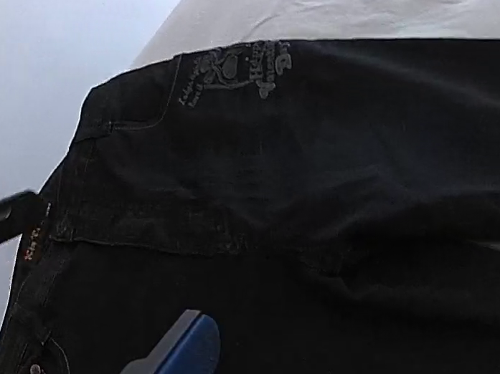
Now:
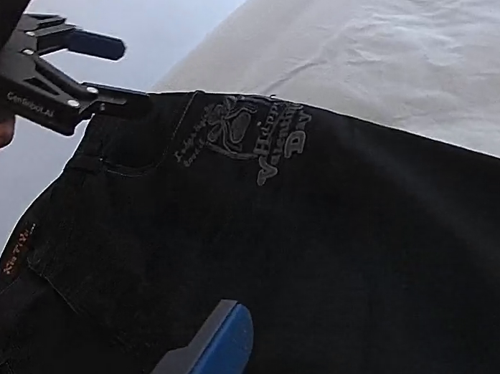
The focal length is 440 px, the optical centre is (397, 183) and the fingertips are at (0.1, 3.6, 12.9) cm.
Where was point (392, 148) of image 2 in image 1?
[361, 49]
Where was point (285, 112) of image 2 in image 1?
[267, 46]
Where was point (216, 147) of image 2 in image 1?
[214, 85]
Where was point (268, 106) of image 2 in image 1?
[250, 46]
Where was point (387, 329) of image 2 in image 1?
[405, 151]
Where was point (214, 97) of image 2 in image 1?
[199, 53]
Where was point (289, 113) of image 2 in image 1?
[270, 45]
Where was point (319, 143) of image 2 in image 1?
[303, 58]
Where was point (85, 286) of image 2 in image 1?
[125, 220]
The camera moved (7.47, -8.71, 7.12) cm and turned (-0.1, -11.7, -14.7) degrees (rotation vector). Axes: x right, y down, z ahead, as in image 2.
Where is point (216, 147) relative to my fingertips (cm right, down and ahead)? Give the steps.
Match in image 1: (214, 85)
Lens distortion: noticeable, but triangulation still works here
Corrected for the turn = (214, 85) rotated by (0.1, 11.7, 14.7) degrees = (340, 60)
Disparity in x = 340 - 216 = 124 px
Pixels from centre = 340 - 397 = -57 px
Depth = (focal length * move right - pixels from centre * move ahead) / disparity = (440 * 7.47 - (-57) * 7.12) / 124 = (3286.8 - (-405.84)) / 124 = 3692.64 / 124 = 29.8 cm
Right of the camera ~ -13.1 cm
Down from the camera ~ -2.6 cm
Offset = (right, down, depth) - fingertips = (-13.1, -2.6, 29.8) - (0.1, 3.6, 12.9) = (-13.2, -6.2, 16.9) cm
Is that point where the fingertips would close? no
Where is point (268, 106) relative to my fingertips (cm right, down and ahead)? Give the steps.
Match in image 1: (250, 46)
Lens distortion: noticeable, but triangulation still works here
Corrected for the turn = (250, 46) rotated by (0.1, 11.7, 14.7) degrees = (381, 30)
Disparity in x = 381 - 268 = 113 px
Pixels from centre = 381 - 397 = -16 px
Depth = (focal length * move right - pixels from centre * move ahead) / disparity = (440 * 7.47 - (-16) * 7.12) / 113 = (3286.8 - (-113.92)) / 113 = 3400.72 / 113 = 30.1 cm
Right of the camera ~ -9.2 cm
Down from the camera ~ -5.5 cm
Offset = (right, down, depth) - fingertips = (-9.2, -5.5, 30.1) - (0.1, 3.6, 12.9) = (-9.3, -9.1, 17.2) cm
Is that point where the fingertips would close? no
